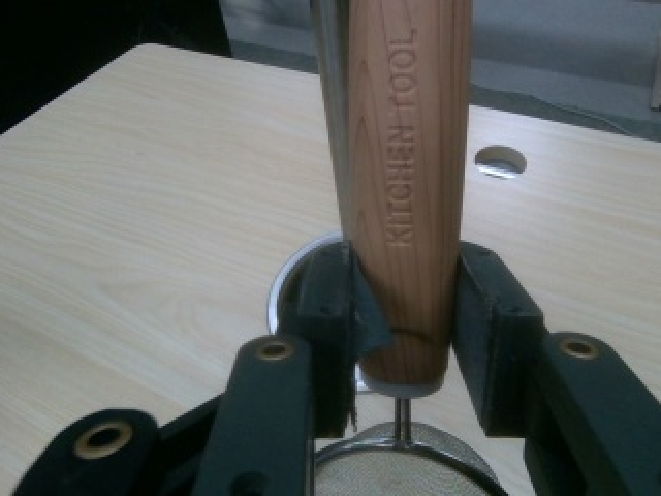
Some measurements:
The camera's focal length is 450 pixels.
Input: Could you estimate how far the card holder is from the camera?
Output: No card holder in view, so I can't say.
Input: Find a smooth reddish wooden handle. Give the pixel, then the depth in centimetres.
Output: (403,184), 8.7 cm
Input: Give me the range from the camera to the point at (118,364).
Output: 34.0 cm
